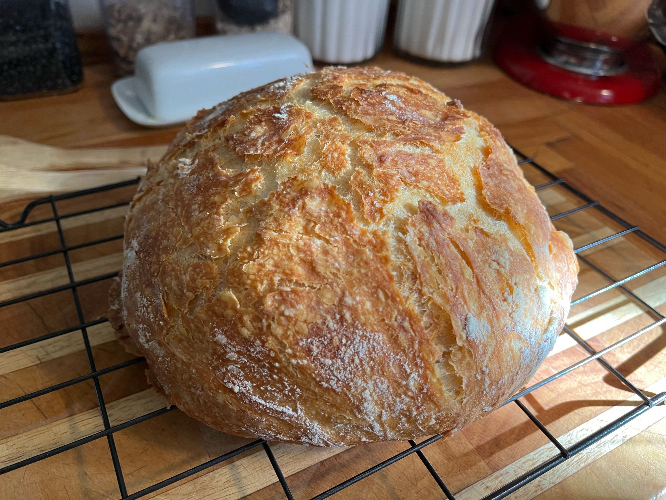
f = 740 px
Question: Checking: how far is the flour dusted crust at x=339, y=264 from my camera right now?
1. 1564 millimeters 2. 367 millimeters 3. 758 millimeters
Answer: 2. 367 millimeters

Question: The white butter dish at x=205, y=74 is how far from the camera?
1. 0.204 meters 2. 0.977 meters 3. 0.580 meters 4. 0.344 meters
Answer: 3. 0.580 meters

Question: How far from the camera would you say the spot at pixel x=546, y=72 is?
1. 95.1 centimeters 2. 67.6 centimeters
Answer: 2. 67.6 centimeters

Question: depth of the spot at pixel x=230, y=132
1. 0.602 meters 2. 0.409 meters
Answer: 2. 0.409 meters

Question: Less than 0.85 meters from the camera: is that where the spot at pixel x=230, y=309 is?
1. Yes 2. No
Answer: 1. Yes

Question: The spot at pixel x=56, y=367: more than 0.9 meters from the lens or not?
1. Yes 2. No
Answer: 2. No

